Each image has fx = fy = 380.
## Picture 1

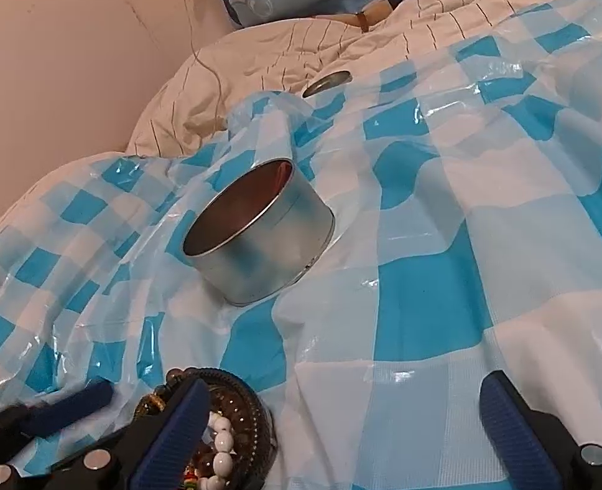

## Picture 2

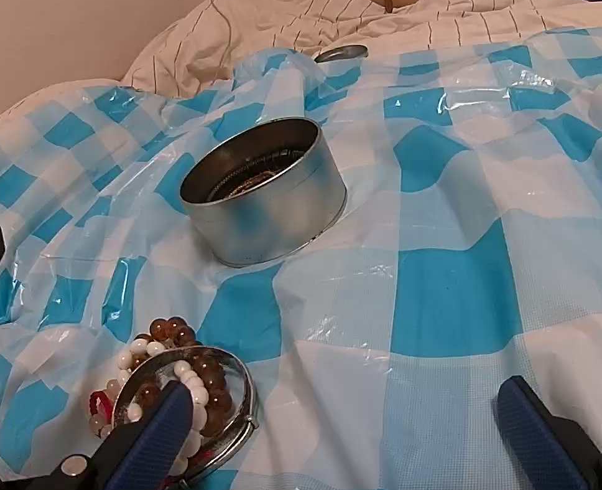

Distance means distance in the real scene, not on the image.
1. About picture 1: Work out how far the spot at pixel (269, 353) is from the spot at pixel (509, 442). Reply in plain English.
I'd say 13.2 cm.
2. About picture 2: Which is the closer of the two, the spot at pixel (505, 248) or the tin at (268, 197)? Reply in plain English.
The spot at pixel (505, 248) is the nearer one.
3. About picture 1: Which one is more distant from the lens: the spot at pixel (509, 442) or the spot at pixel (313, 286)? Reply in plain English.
That would be the spot at pixel (313, 286).
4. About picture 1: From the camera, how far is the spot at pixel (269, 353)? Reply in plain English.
About 19.0 cm.
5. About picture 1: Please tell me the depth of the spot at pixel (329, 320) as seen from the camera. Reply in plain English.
Close to 17.2 cm.
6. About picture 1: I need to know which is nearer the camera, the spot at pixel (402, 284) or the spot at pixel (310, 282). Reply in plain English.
The spot at pixel (402, 284) is closer to the camera.
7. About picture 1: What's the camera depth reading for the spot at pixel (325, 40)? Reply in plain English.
Roughly 90.0 cm.
